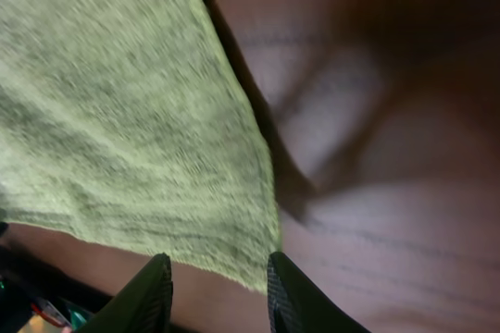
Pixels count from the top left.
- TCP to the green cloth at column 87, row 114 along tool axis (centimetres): 4.6
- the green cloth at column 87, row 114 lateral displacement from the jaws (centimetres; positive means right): -5.2
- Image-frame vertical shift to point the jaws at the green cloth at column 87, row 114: up
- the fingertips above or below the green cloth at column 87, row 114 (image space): below
